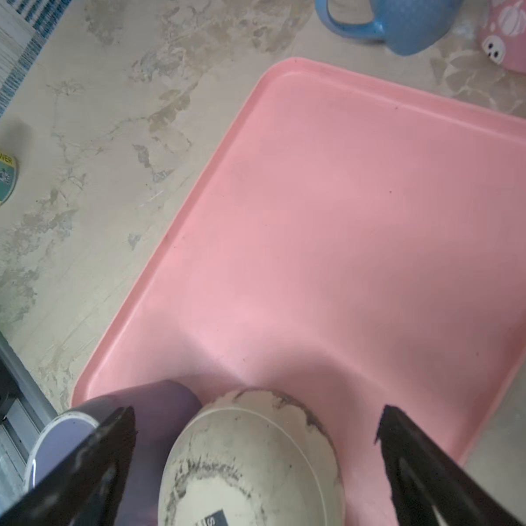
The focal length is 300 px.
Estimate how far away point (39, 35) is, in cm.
52.3
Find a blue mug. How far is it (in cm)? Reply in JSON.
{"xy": [410, 24], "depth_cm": 22.0}
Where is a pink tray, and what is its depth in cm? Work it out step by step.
Position in the image: (360, 269)
Edge pixels: (191, 192), (512, 376)
Apparent size = √((512 − 191)² + (376 − 192)²) = 370 px
Physical size ≈ 27.0 cm
Depth = focal length × physical size / apparent size = 300 × 27.0 / 370 = 21.9 cm
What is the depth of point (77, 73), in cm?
41.9
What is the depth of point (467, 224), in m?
0.203
